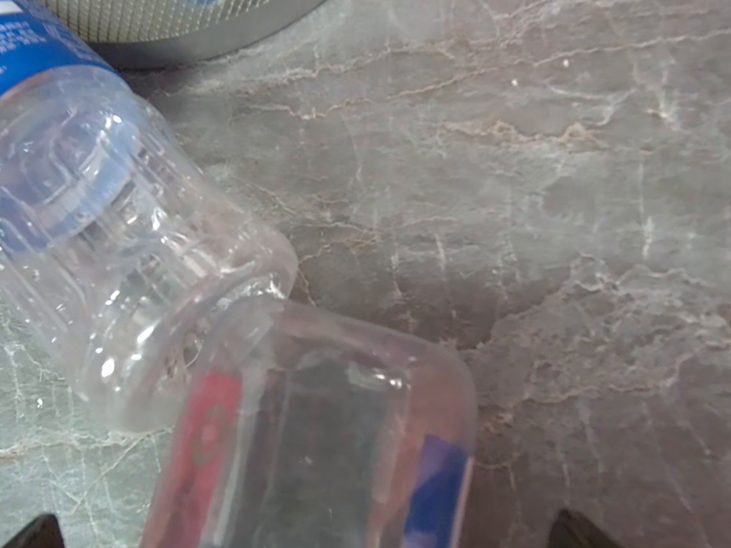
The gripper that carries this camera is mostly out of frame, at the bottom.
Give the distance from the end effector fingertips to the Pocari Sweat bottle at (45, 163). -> About 94 mm.
